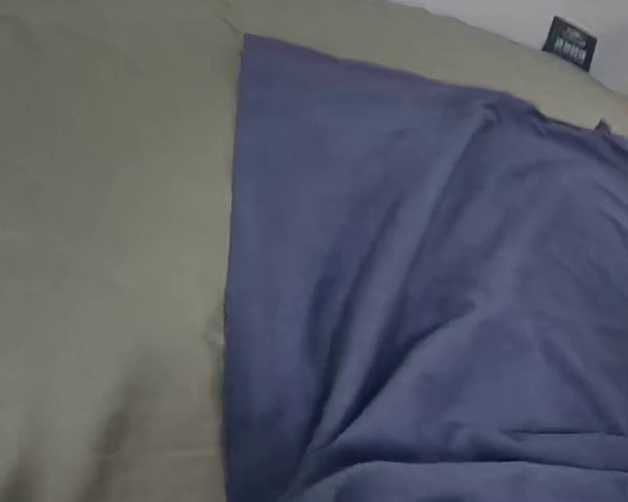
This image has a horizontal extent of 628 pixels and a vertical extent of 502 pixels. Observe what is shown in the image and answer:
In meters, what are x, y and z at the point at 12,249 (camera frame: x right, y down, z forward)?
(-0.150, -0.008, 0.187)

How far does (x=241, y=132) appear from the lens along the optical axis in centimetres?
30.0

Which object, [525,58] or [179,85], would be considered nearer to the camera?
[179,85]

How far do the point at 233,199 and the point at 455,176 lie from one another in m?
0.160

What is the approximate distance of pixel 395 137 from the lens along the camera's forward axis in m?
0.328

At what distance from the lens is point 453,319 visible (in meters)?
0.214

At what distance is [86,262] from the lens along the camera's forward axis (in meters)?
0.191

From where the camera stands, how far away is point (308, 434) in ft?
0.530

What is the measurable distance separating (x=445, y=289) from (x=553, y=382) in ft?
0.259

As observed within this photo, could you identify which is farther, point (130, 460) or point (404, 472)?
point (404, 472)

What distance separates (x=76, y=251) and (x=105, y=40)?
333 mm

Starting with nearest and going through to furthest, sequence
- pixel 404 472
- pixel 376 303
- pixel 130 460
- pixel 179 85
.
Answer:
pixel 130 460
pixel 404 472
pixel 376 303
pixel 179 85

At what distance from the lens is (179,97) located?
1.066 ft

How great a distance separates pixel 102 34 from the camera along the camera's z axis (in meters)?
0.429

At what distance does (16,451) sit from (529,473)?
0.215 metres

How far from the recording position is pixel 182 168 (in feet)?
0.846

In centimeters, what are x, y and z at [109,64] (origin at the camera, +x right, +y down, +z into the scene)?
(-17.5, -18.4, 36.1)

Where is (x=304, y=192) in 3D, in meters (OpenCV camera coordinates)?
(-0.005, -0.035, 0.263)

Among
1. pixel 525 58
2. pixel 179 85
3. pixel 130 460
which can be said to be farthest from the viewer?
pixel 525 58

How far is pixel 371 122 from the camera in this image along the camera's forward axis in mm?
337

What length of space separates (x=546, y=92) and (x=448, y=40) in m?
0.182

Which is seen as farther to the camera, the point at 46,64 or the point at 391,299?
the point at 46,64

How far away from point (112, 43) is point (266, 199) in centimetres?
30.6
